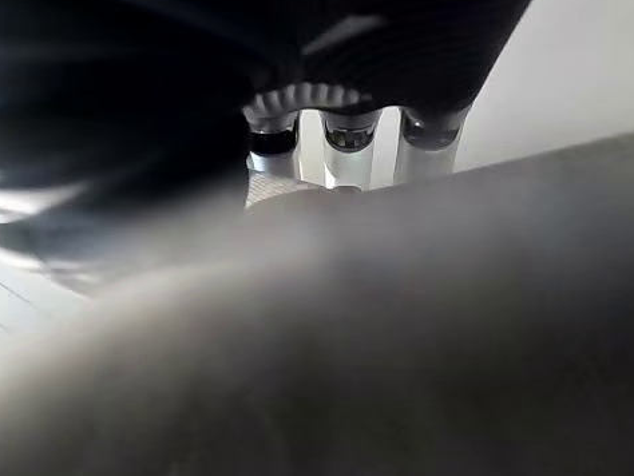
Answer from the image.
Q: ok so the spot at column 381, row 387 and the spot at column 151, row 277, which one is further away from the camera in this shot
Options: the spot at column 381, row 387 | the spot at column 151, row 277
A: the spot at column 381, row 387
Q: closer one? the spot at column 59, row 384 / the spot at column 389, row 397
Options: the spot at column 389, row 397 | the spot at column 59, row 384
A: the spot at column 59, row 384
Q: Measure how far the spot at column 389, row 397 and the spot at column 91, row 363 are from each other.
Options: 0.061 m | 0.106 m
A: 0.061 m
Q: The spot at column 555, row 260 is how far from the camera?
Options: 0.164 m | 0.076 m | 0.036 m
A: 0.076 m
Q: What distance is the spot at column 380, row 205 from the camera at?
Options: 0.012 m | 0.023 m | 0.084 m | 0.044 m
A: 0.084 m
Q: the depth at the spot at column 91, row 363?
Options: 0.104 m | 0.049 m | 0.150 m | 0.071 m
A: 0.071 m
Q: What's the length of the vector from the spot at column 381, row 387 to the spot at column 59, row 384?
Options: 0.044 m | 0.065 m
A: 0.065 m
